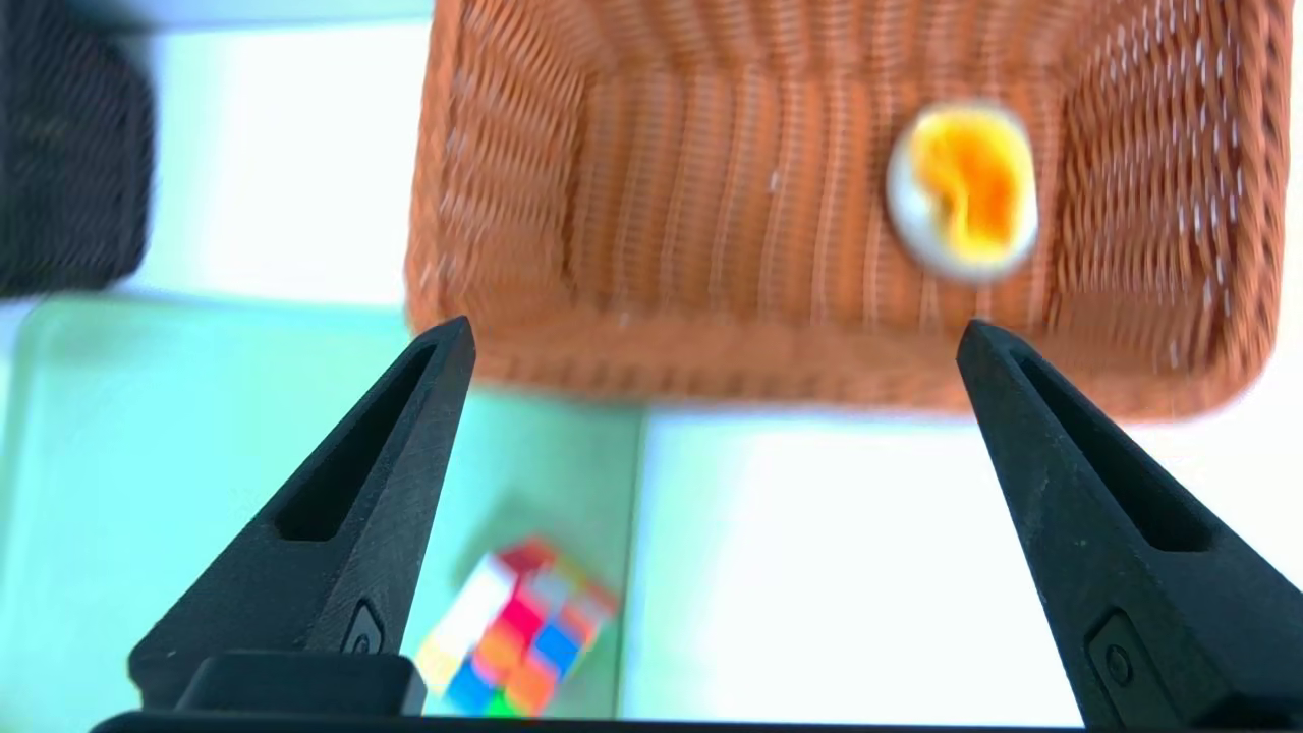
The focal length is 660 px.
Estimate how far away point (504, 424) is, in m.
0.336
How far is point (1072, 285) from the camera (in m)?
0.280
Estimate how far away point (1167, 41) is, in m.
0.244
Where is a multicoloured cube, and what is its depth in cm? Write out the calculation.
Location: (514, 631)
Endpoints: (459, 594), (566, 675)
Span in the image = sqrt((566 - 459)^2 + (675 - 594)^2) = 134 px
Actual span ≈ 5.5 cm
Depth = focal length * actual span / span in the image = 660 * 5.5 / 134 = 27.1 cm
